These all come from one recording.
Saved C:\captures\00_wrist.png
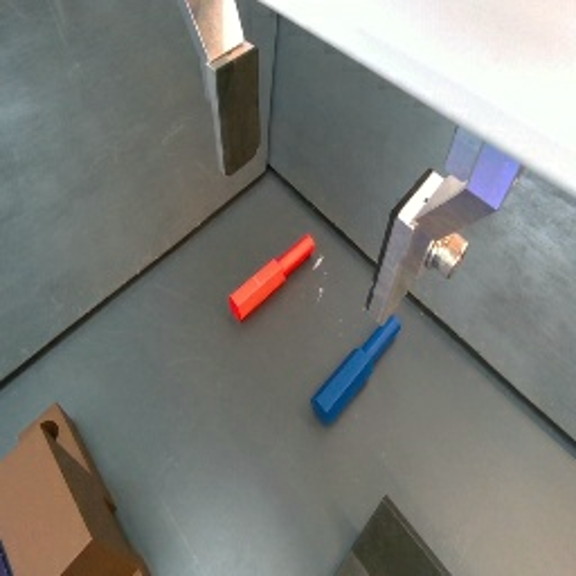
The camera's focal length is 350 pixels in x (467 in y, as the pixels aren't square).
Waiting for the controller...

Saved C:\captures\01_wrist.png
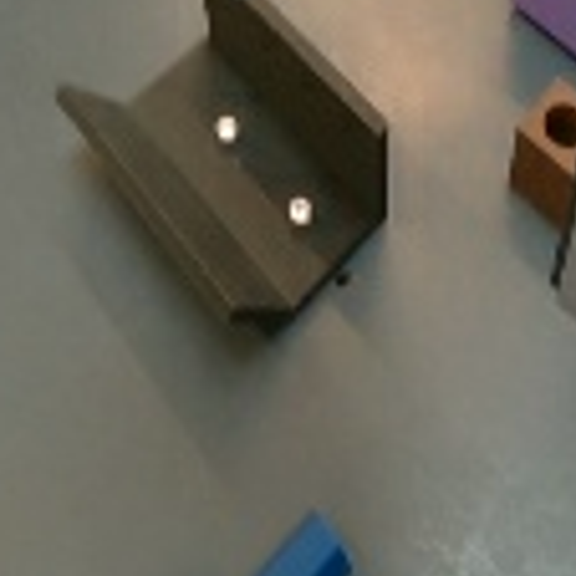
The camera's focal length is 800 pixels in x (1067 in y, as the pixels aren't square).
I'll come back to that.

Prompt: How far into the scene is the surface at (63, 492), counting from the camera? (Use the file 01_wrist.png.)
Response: Approx. 32 centimeters

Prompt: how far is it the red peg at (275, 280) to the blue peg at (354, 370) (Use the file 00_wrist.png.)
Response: Approx. 10 centimeters

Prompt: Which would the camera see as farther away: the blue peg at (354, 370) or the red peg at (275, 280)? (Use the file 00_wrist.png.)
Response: The red peg

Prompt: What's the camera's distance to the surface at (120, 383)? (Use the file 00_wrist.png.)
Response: Approx. 31 centimeters

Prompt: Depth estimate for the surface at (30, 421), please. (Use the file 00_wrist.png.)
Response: Approx. 29 centimeters

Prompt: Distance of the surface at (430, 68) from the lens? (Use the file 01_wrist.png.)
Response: Approx. 39 centimeters

